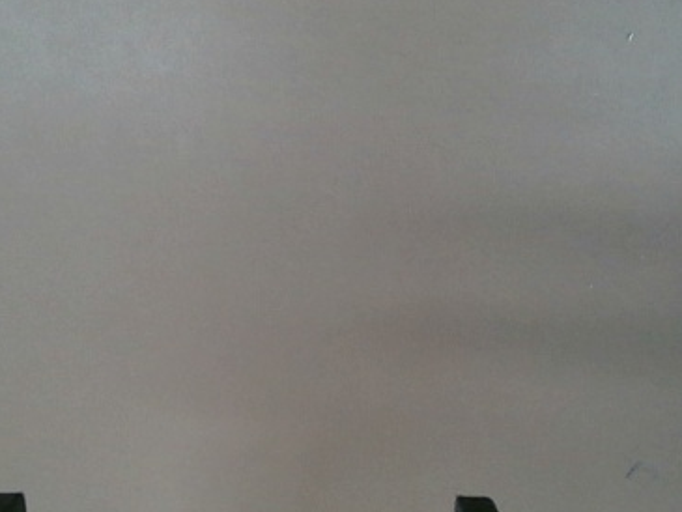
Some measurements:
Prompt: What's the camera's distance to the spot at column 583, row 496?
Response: 67.8 cm

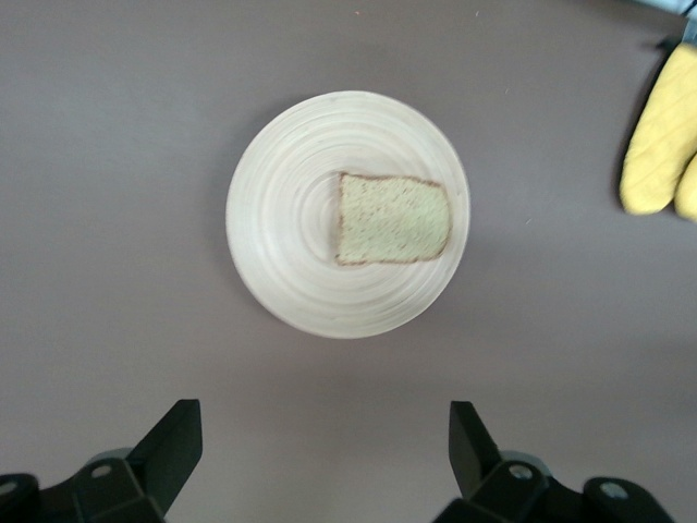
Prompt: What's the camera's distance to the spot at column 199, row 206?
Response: 52.5 cm

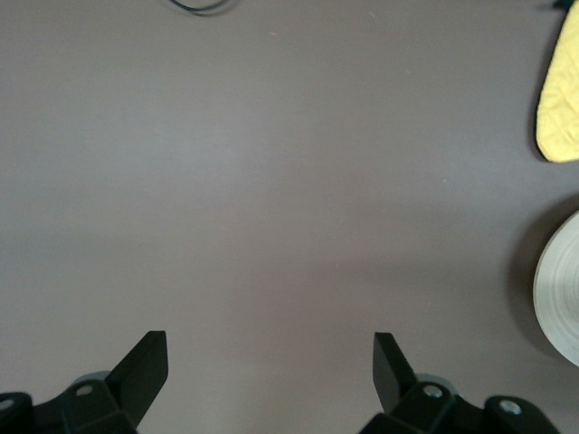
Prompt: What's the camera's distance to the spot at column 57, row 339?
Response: 64.2 cm

